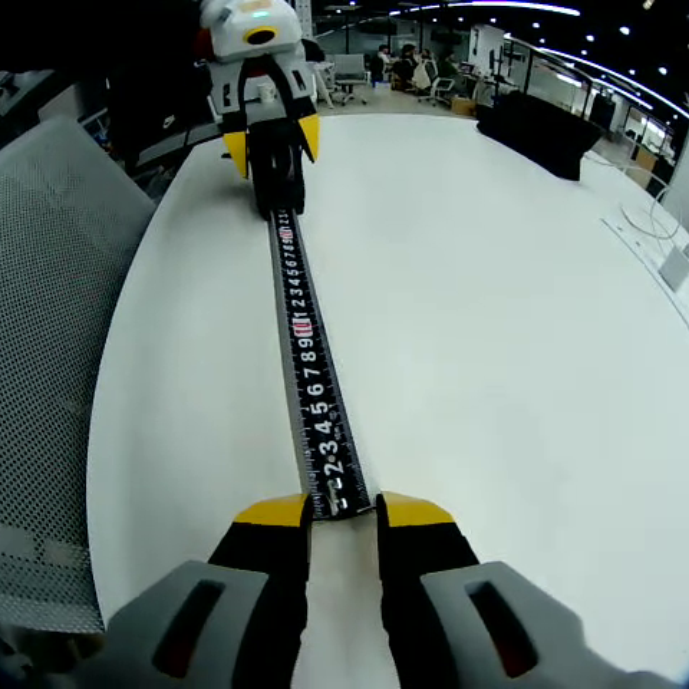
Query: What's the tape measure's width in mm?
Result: 25 millimetres.
